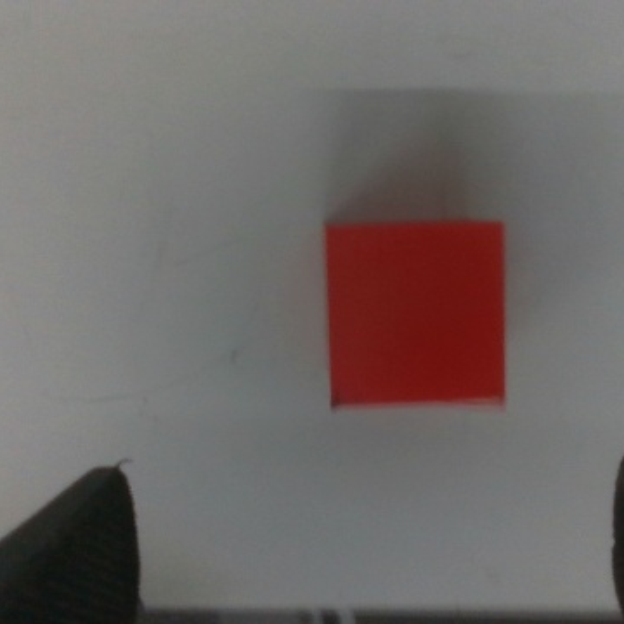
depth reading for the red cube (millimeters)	202
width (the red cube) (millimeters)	46
